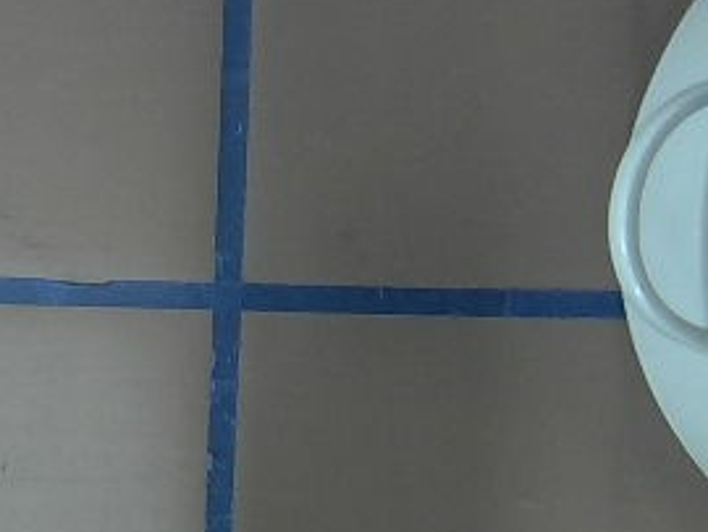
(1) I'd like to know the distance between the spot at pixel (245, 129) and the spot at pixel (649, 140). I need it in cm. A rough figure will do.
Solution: about 15cm
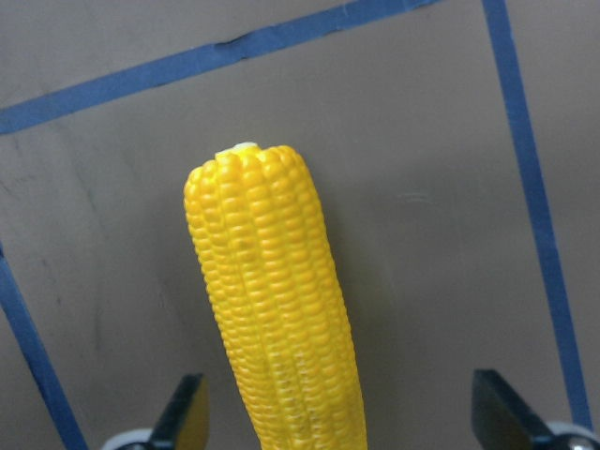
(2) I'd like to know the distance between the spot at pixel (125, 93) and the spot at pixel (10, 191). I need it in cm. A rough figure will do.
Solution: about 6cm
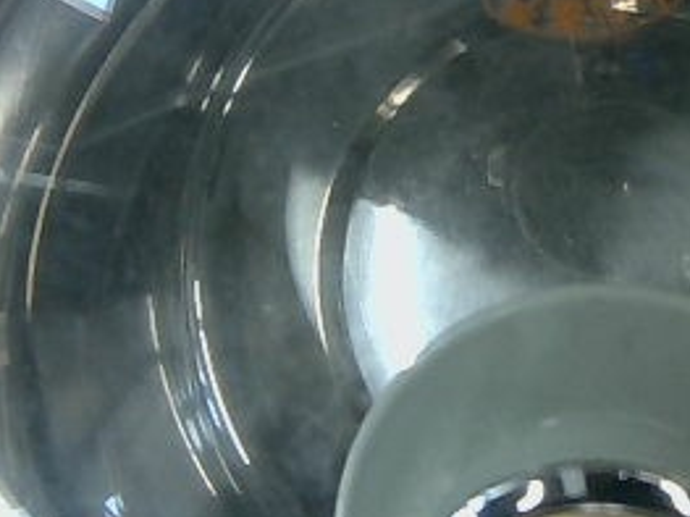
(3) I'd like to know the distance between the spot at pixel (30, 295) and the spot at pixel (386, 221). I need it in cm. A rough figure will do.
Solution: about 9cm
